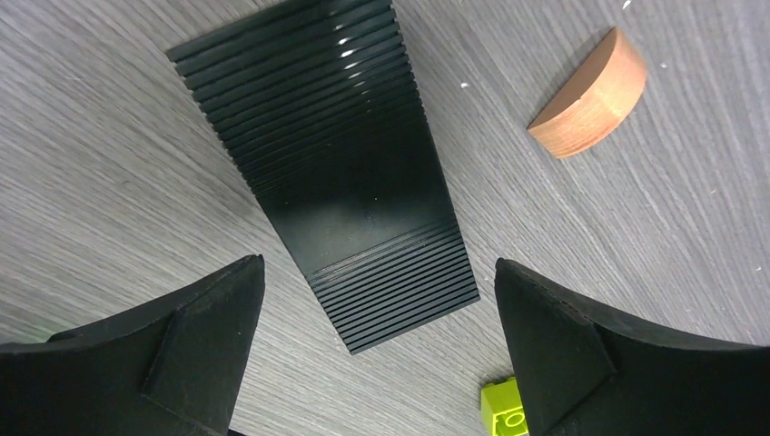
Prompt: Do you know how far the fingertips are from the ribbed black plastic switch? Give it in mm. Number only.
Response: 43

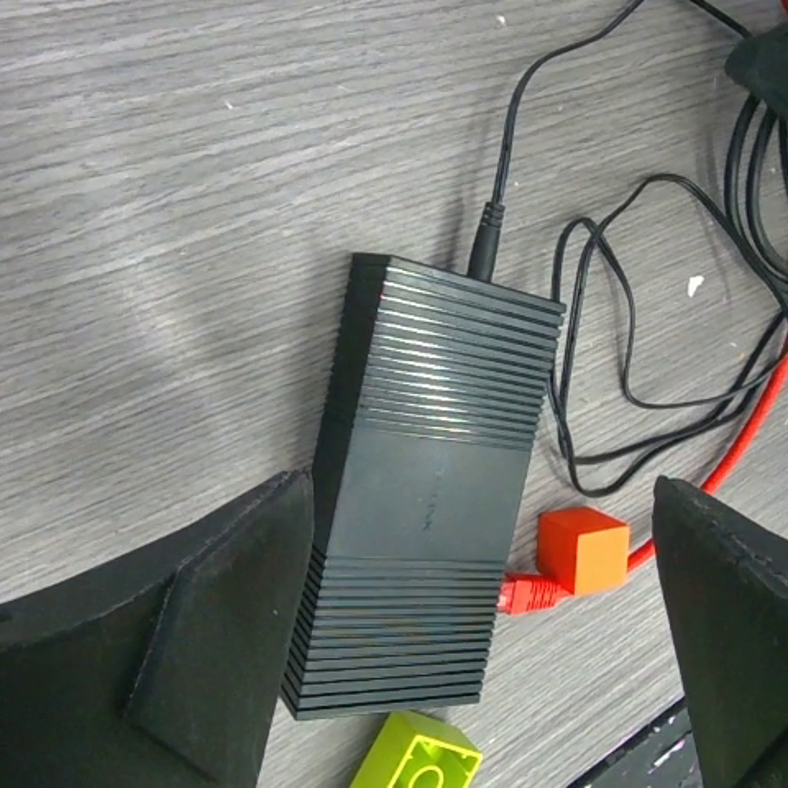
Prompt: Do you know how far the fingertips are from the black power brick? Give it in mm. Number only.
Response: 70

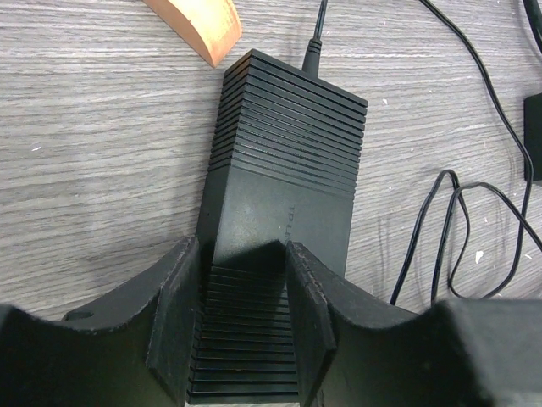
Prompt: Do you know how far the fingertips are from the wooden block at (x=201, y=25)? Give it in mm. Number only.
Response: 96

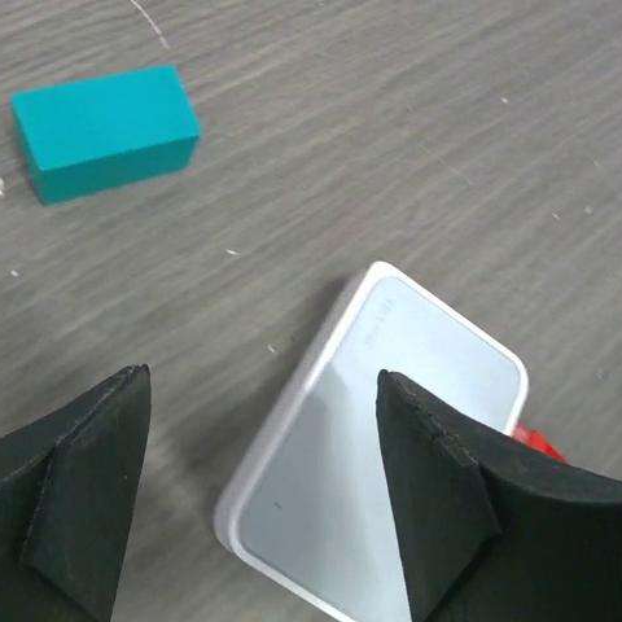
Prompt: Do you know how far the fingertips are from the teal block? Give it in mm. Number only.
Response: 87

